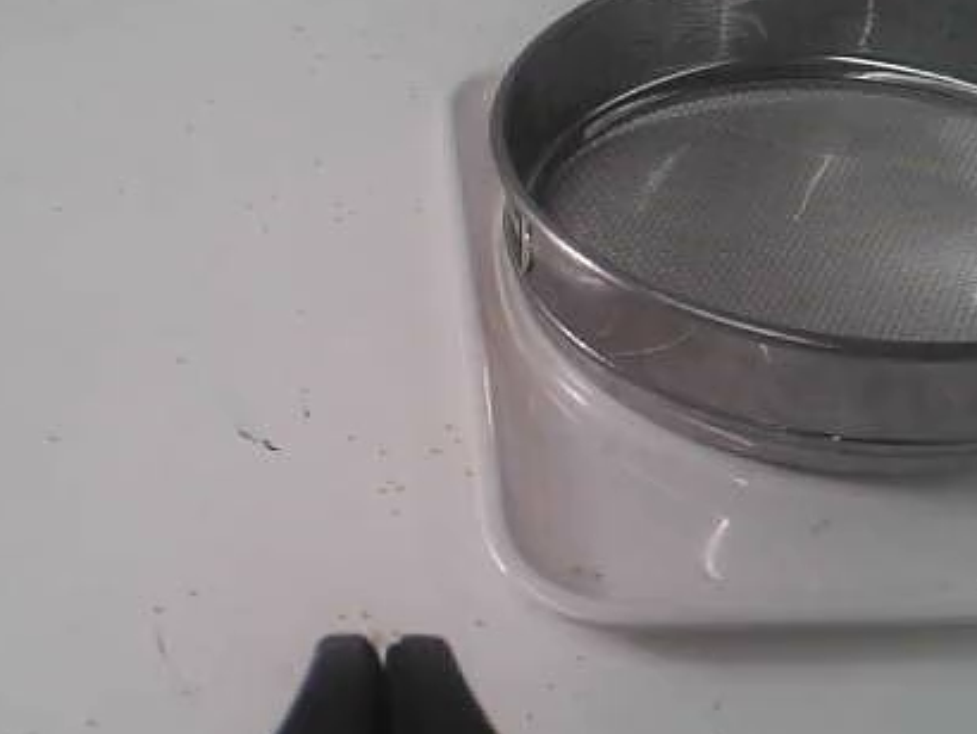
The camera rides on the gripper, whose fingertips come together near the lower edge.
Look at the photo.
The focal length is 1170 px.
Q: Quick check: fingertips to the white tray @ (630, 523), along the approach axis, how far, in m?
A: 0.169m
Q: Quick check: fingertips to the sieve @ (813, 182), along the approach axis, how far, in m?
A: 0.293m
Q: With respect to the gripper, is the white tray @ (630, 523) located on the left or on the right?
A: Right
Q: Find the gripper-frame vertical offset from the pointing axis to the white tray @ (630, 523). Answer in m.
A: 0.060m down
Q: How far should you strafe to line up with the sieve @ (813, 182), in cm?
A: 14.8cm to the right
